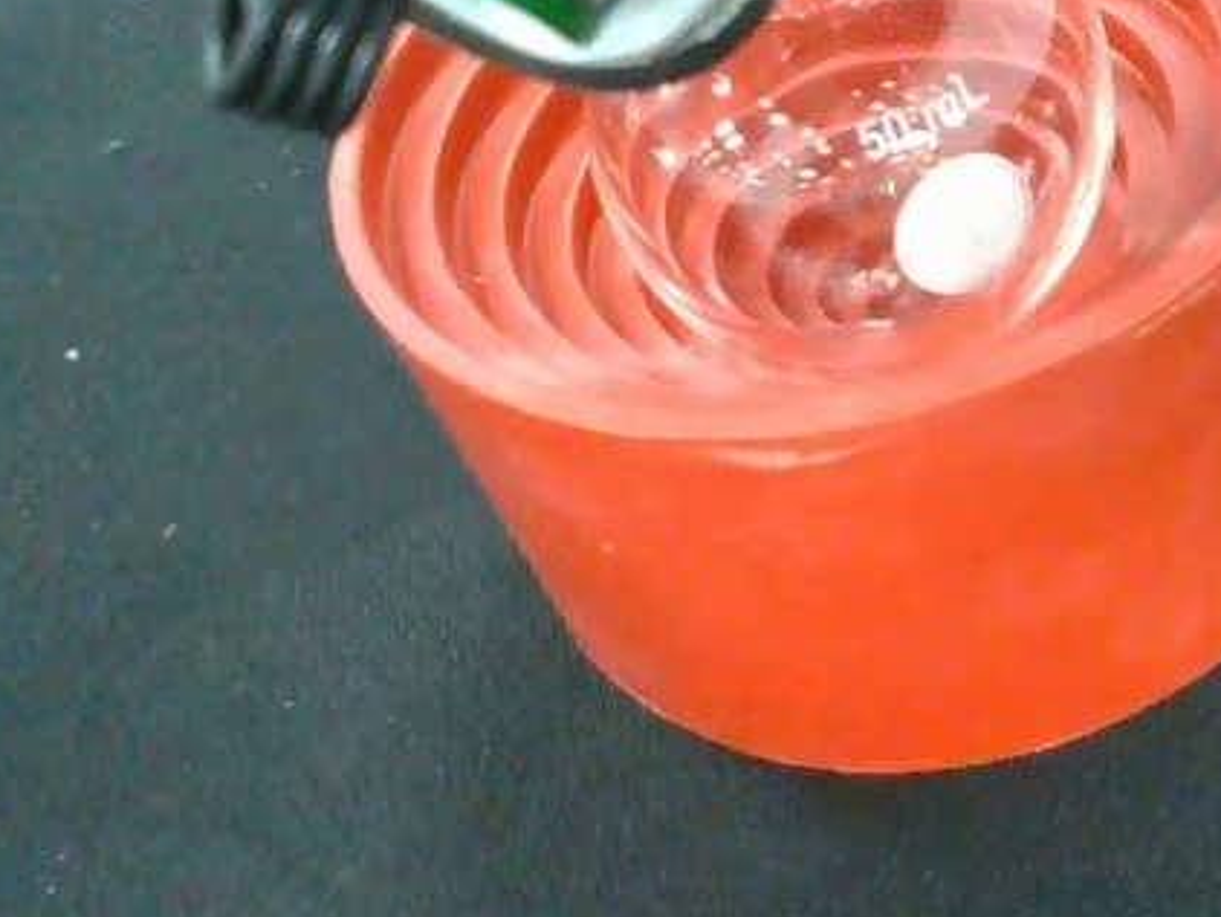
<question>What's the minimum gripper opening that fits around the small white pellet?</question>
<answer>The small white pellet is roughly 11 millimeters across.</answer>
